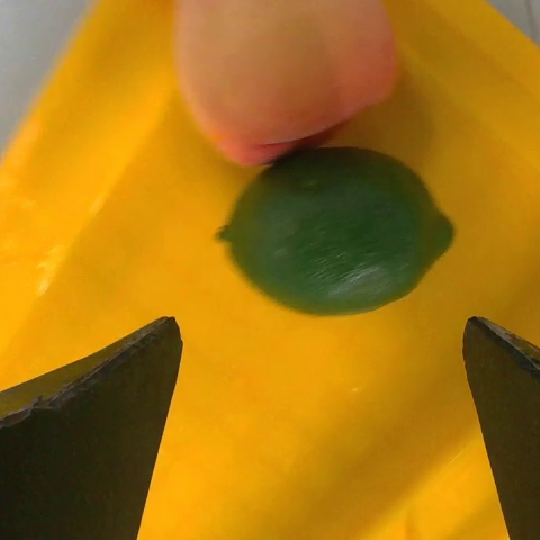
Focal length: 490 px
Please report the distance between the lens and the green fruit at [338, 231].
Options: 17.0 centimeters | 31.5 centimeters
17.0 centimeters
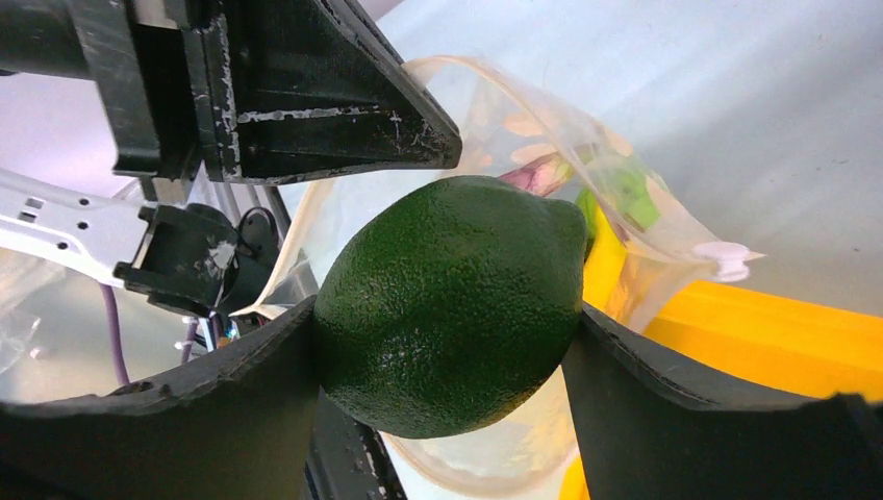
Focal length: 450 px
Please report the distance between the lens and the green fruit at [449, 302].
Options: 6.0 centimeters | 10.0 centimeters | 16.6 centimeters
10.0 centimeters
